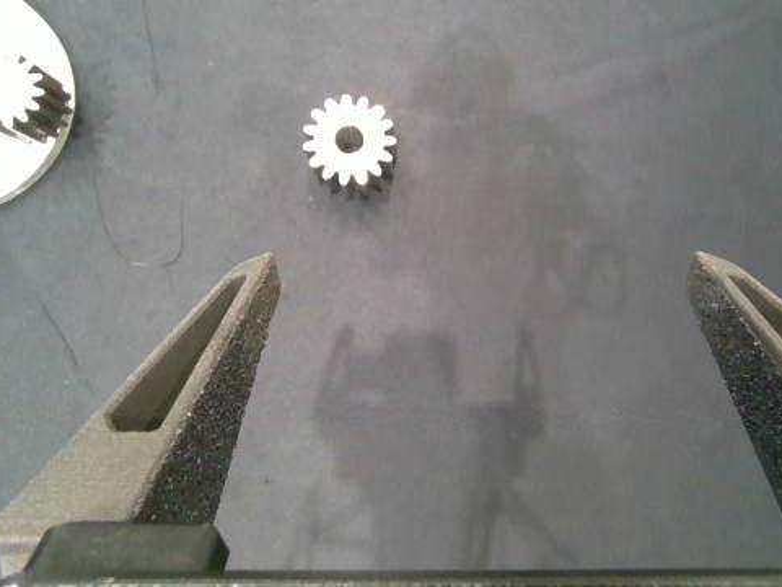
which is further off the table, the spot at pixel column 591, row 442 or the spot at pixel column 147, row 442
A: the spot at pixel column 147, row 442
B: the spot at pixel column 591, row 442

A

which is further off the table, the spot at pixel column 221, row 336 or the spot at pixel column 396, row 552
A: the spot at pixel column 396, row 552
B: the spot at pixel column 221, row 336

B

